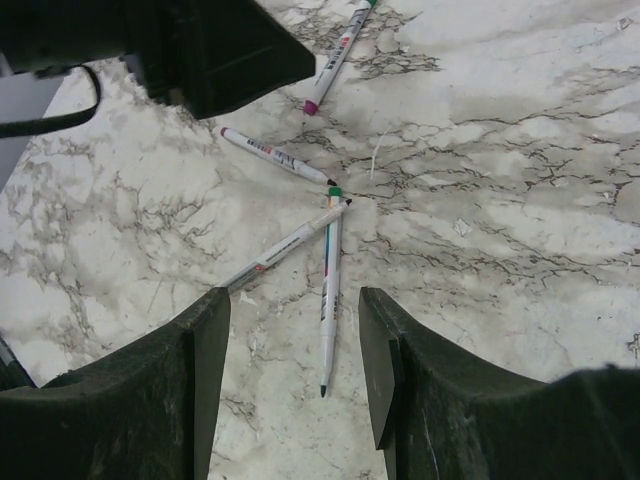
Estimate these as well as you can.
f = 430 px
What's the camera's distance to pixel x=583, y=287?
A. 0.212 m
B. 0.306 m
A
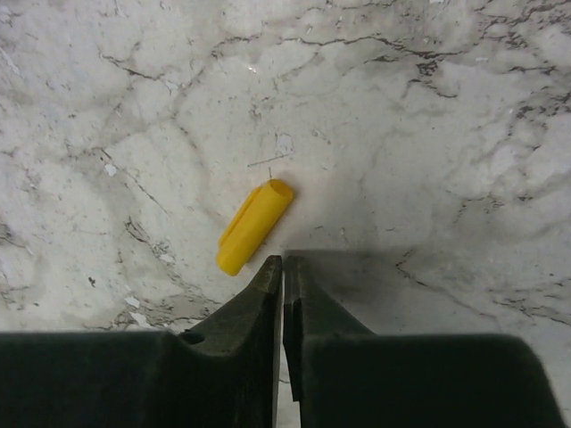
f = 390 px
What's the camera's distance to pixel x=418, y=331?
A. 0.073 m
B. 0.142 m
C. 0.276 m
B
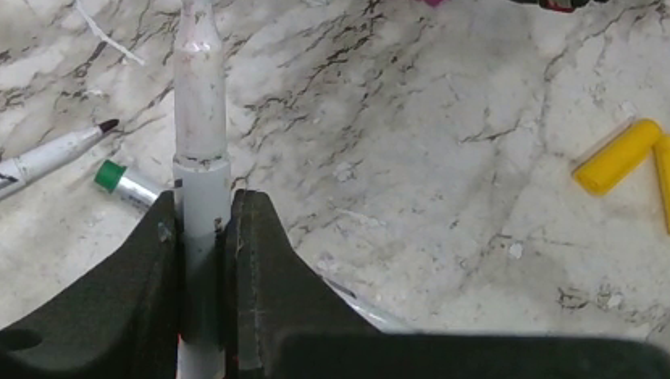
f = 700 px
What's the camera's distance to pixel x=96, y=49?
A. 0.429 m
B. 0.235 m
B
